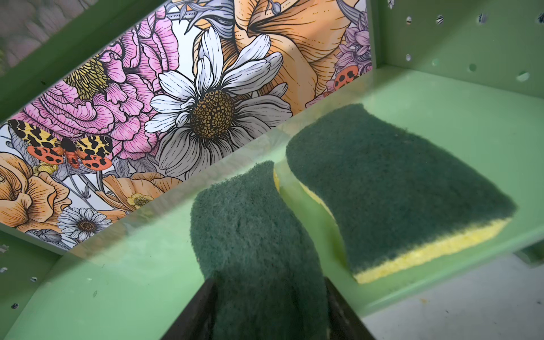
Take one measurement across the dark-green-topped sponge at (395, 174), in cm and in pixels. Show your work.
True size: about 10.7 cm
Opposite edges: (353, 104), (443, 254)
Apparent size = sqrt((443 - 353)^2 + (254 - 104)^2) = 175 px
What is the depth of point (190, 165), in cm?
45.2
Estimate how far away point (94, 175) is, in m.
0.43
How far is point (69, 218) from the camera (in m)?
0.48
